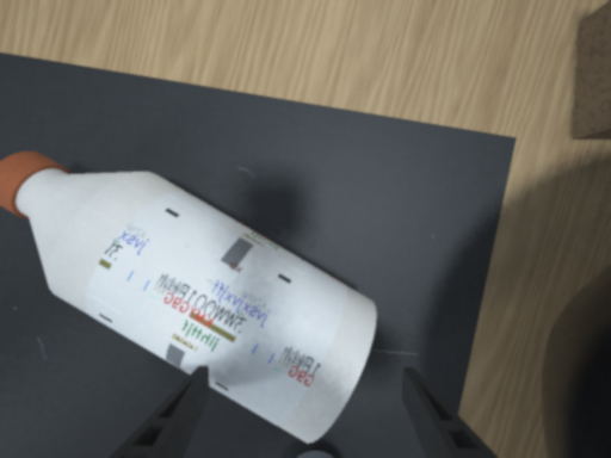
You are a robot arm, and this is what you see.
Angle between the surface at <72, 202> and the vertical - 50 degrees
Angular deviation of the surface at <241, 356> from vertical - 86 degrees
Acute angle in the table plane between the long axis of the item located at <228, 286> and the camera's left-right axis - 30 degrees
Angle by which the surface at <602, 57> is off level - 90 degrees
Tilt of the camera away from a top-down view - 4 degrees
